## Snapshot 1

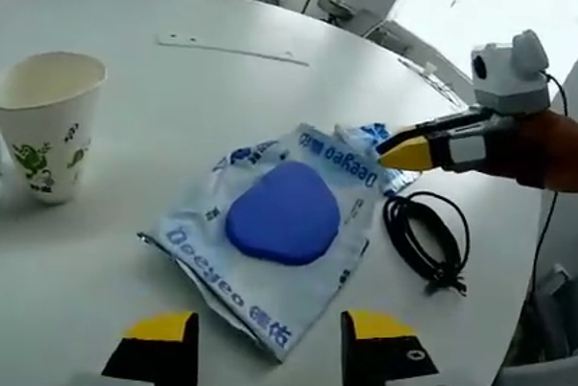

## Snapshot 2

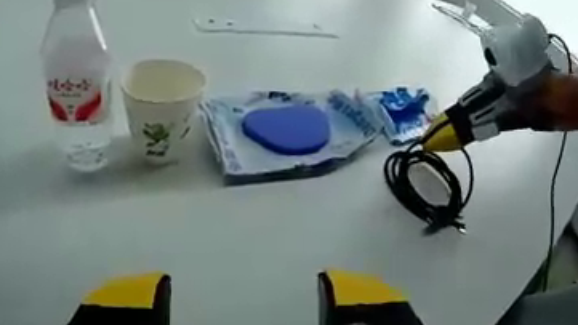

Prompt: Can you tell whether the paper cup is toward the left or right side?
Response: Left.

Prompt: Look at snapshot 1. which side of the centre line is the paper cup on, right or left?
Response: Left.

